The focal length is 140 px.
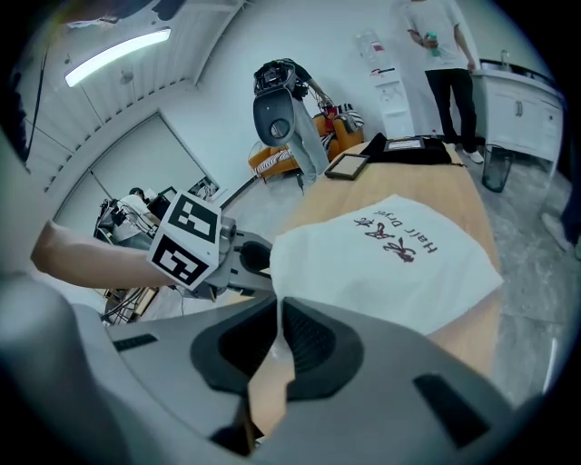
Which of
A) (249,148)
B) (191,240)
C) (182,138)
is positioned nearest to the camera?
(191,240)

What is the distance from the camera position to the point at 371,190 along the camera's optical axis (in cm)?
31.5

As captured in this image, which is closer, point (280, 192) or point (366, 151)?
point (366, 151)

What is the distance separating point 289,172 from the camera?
2166mm

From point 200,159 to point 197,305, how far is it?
8.167 ft

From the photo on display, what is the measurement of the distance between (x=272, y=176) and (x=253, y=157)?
20.19 inches

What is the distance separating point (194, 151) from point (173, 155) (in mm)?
427

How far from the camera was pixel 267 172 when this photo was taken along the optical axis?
6.831 ft

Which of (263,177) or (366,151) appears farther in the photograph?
(263,177)

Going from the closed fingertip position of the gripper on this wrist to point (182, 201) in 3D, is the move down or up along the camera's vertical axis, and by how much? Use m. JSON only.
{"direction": "up", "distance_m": 0.087}

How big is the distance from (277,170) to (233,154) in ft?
4.414

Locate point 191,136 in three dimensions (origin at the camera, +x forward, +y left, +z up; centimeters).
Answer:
(196.0, 175.2, 179.3)

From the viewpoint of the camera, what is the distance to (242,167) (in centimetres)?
276.6

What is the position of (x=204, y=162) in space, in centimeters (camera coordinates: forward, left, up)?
(226.9, 154.8, 136.1)

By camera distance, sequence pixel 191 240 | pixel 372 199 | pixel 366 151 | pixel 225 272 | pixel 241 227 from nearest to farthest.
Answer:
pixel 191 240 < pixel 225 272 < pixel 372 199 < pixel 366 151 < pixel 241 227

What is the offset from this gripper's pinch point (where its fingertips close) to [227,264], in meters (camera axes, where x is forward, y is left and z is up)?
(0.052, 0.063, 0.013)

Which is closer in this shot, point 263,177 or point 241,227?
point 241,227

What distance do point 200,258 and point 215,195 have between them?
2928 mm

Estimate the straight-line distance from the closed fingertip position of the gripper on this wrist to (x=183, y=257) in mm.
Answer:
91

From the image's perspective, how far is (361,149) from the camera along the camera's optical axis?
50.0 centimetres

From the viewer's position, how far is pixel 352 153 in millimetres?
514

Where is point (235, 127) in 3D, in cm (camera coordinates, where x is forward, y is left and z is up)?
(227.0, 98.2, 210.0)

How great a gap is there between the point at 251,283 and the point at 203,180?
3.004 metres

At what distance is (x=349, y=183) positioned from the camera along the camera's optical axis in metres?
0.380

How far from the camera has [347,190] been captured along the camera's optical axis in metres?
0.365

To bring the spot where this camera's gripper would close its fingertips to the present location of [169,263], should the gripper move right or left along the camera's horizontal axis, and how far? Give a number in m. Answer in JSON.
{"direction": "left", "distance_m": 0.108}

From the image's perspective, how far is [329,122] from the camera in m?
1.277
